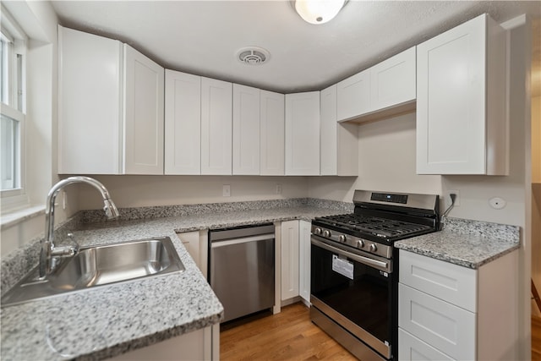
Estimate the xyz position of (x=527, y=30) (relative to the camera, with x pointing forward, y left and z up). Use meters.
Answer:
(1.42, -1.55, 0.91)

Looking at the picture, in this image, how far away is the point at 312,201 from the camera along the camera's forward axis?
10.0 ft

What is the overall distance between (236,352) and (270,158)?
1724 mm

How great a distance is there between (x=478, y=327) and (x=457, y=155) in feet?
3.09

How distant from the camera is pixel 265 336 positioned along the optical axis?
192 cm

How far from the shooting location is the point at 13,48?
4.01 ft

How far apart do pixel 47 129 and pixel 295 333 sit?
2237 millimetres

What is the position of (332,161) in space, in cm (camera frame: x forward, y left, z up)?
(242, -64, 19)

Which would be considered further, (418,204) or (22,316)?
(418,204)

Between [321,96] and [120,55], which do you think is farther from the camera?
[321,96]

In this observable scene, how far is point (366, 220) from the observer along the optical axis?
2.02m

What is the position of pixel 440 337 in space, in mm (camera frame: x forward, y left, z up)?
(1271, -920, -849)

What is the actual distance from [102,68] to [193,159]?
0.90m

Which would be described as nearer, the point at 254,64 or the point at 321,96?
the point at 254,64

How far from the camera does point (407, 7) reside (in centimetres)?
135

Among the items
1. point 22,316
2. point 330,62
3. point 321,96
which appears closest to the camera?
point 22,316

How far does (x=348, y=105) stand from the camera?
86.4 inches

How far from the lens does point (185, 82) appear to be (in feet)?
6.85

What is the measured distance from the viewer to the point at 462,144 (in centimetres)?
143

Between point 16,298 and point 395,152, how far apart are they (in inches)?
98.2

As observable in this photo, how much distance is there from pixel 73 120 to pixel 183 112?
786 millimetres

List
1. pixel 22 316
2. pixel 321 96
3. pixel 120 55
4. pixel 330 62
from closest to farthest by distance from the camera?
pixel 22 316
pixel 120 55
pixel 330 62
pixel 321 96

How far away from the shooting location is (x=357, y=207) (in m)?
2.35
